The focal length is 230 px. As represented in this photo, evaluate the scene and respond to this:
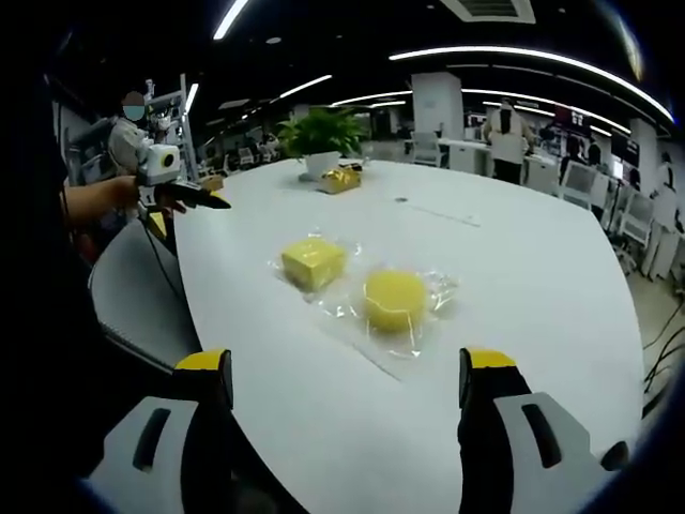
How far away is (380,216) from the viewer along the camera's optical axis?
54.9 cm

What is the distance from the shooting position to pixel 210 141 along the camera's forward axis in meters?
4.33

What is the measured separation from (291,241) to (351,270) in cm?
18.0

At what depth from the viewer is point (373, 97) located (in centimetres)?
465.2

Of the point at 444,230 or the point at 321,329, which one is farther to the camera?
the point at 444,230

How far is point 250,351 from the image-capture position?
0.799 ft

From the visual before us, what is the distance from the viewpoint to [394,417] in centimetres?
16.3

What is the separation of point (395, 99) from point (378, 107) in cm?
49.7

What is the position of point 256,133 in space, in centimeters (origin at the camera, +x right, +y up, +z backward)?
(-218.4, 299.7, -473.1)

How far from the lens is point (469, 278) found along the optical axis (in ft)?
1.03

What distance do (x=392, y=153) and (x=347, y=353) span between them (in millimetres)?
5036

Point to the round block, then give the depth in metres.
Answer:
(394, 299), 0.258 metres

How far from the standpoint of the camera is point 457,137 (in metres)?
4.35

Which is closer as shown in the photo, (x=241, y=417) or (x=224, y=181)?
(x=241, y=417)

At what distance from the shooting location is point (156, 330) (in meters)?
0.20

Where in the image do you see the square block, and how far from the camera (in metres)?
(313,262), 0.326 metres

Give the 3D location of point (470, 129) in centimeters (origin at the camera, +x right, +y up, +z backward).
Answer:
(302.5, 301.6, -422.6)

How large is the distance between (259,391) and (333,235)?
0.36 meters

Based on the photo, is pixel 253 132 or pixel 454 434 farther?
pixel 253 132
